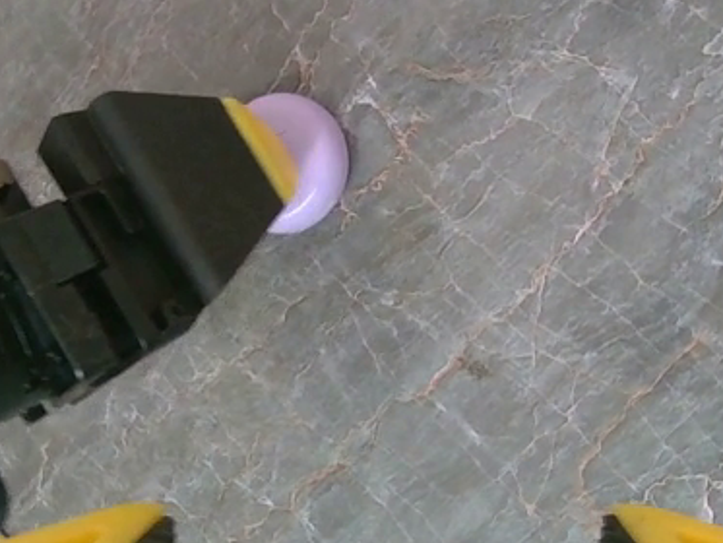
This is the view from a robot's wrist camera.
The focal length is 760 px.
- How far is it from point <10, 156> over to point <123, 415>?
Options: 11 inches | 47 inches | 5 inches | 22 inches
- 5 inches
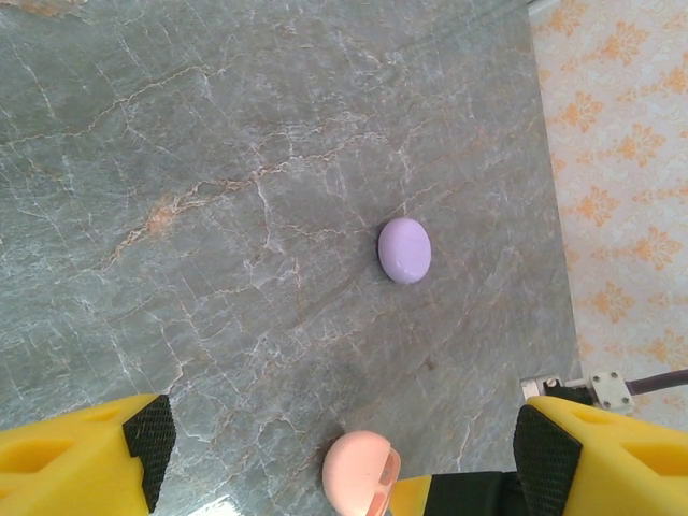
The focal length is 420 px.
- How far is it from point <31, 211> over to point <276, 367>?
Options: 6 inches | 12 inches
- 6 inches
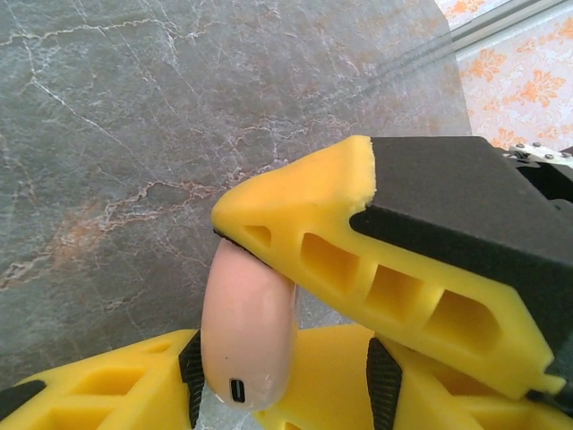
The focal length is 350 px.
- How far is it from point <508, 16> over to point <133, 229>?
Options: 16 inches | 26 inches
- 26 inches
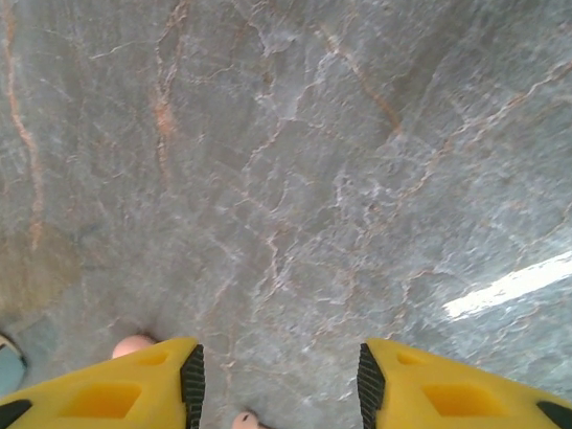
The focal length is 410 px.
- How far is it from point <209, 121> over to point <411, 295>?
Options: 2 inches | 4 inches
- 4 inches
